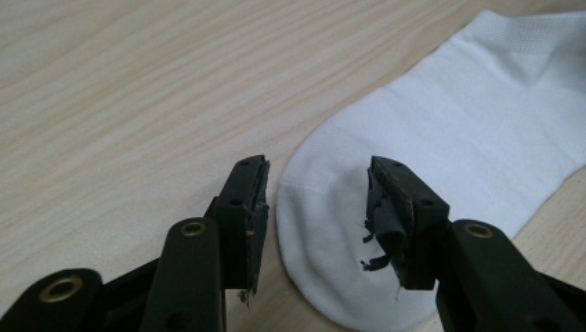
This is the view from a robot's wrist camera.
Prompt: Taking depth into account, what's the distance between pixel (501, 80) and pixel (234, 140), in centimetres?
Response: Around 13.8 centimetres.

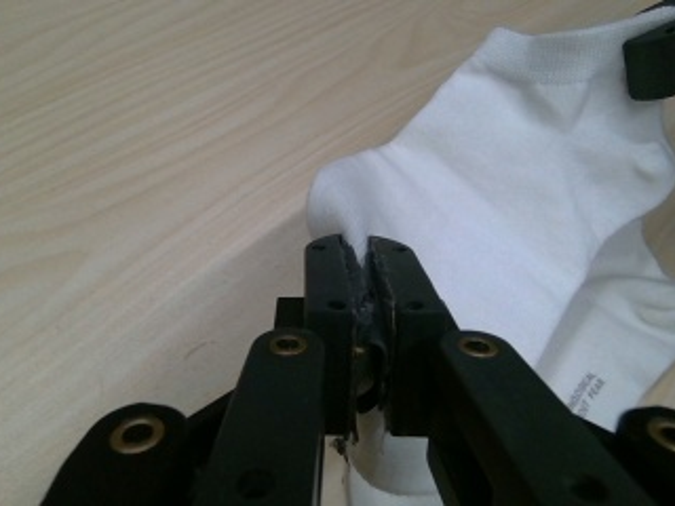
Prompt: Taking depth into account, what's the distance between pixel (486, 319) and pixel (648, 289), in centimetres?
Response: Around 12.4 centimetres.

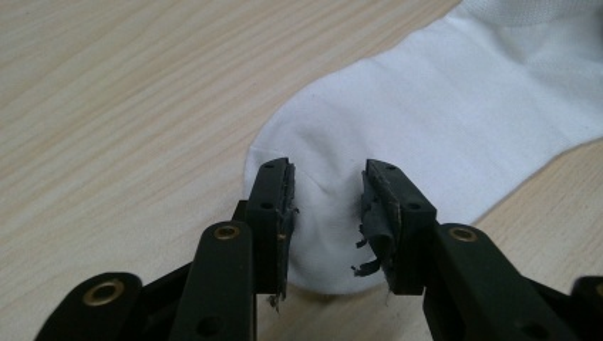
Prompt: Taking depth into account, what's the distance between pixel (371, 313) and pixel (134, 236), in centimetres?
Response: Around 8.6 centimetres.

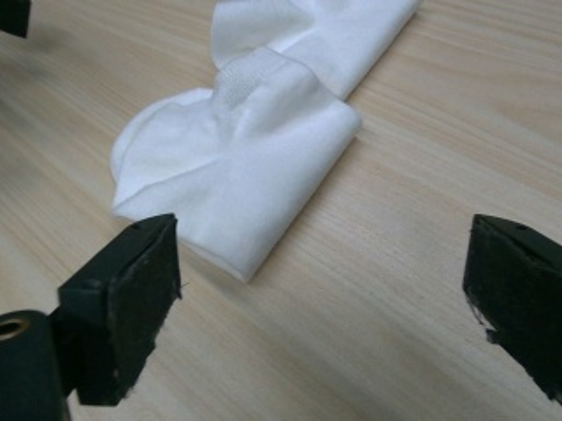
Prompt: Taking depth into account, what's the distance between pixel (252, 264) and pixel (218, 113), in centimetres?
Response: Around 6.3 centimetres.

